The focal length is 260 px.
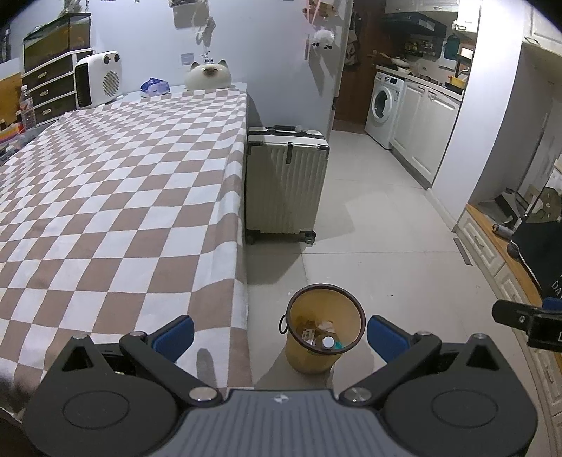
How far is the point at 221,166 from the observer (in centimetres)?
34.6

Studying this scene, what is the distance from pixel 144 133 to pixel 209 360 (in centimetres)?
50.3

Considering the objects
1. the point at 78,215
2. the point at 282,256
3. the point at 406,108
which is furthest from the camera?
the point at 406,108

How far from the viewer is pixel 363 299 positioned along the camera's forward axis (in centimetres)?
114.5

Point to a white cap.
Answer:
(328, 341)

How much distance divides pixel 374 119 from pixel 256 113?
215.0 cm

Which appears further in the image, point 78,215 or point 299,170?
point 299,170

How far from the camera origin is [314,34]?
0.80 meters

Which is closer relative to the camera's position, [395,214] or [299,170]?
[299,170]

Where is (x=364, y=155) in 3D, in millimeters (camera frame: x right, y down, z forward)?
(819, -980, 2317)

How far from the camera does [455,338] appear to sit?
39.83 inches

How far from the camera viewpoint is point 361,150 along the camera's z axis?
239.9cm

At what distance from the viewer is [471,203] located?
1.43 meters

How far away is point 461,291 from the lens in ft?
3.98

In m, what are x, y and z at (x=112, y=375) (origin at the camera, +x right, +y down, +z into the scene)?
(-0.047, 0.033, 0.057)

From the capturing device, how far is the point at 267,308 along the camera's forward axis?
107.7 cm

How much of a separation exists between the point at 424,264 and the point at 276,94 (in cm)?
118.5

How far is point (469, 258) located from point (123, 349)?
187.0cm
